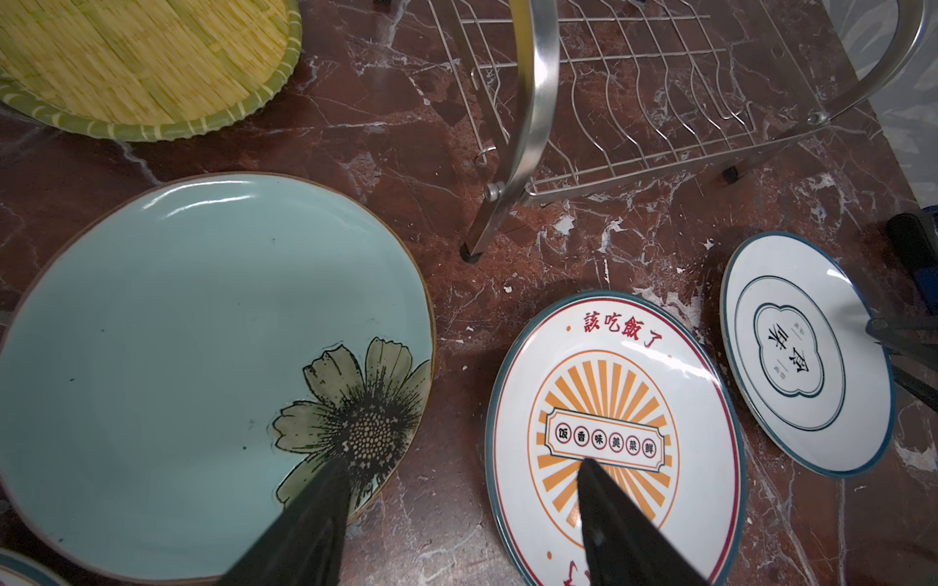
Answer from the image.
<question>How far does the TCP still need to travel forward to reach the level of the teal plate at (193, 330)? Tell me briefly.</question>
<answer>Estimated 3.7 inches.</answer>
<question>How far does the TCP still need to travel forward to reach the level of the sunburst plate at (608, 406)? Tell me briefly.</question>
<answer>Estimated 4.7 inches.</answer>
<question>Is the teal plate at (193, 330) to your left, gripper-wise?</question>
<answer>yep</answer>
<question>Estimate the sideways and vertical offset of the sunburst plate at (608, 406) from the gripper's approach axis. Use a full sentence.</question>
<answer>Move the gripper 4.2 inches to the right and 3.6 inches down.</answer>
